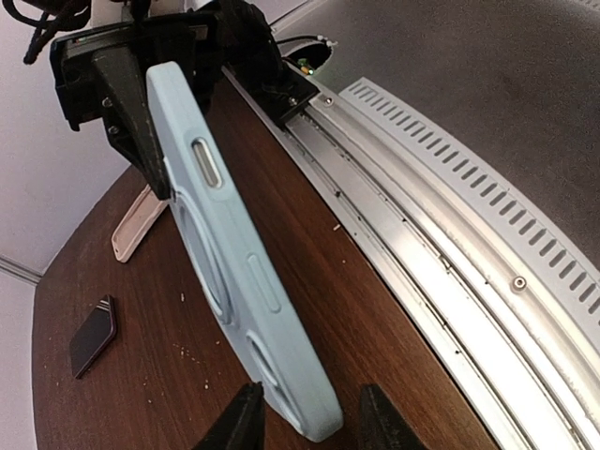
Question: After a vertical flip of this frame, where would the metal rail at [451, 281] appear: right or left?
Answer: Right

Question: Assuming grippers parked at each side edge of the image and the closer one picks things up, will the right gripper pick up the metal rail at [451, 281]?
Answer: Yes

